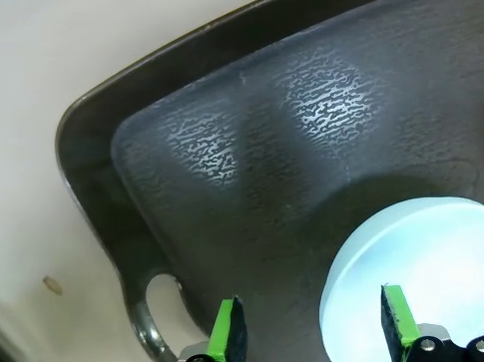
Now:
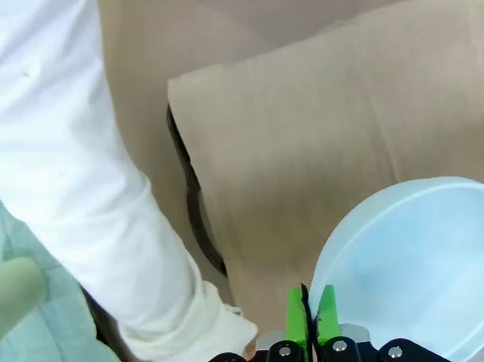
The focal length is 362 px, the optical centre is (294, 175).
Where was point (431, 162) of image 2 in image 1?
out of view
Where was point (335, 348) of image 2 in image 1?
on the gripper
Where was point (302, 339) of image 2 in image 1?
on the gripper
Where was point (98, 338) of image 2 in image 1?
out of view
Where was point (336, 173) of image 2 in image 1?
hidden
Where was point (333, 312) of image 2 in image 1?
on the gripper
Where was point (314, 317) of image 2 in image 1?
on the gripper
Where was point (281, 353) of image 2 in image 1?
on the gripper
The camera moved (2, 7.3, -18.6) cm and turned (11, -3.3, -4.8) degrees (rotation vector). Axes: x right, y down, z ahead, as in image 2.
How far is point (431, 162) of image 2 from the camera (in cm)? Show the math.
In image 1: out of view, so can't triangulate
Depth by eye ≈ 38.2 cm
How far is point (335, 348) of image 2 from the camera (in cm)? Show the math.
In image 1: it moves with the camera, so can't triangulate
Depth by eye ≈ 9.9 cm
